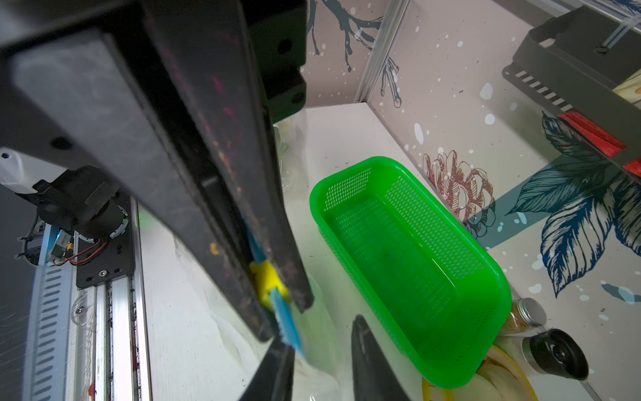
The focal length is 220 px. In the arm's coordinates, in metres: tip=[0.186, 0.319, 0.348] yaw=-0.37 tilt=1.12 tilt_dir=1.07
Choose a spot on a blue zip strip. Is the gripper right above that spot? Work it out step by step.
Blue zip strip: pixel (287, 326)
Where the gripper would land: (269, 362)
Error right in the image ≈ -0.018 m, ignoring height (the point only appears right of the landing spot because of the viewpoint)
Error up in the image ≈ -0.005 m, ignoring height (the point only appears above the landing spot because of the viewpoint)
Image right, in the arm's axes = (cos(yaw), sin(yaw)) = (cos(-0.37), sin(-0.37)) = (0.932, -0.362)
Image up, in the arm's axes = (-sin(yaw), cos(yaw)) = (0.362, 0.932)
Move = error right * image right + error up * image up = -0.018 * (0.932, -0.362) + (-0.005) * (0.362, 0.932) = (-0.019, 0.002) m
Target = tip + move = (0.186, 0.319) + (-0.019, 0.002) = (0.167, 0.321) m
Distance to move = sqrt((-0.019)^2 + 0.002^2) = 0.019 m
Lined up (within 0.02 m)? 0.019 < 0.02, so yes
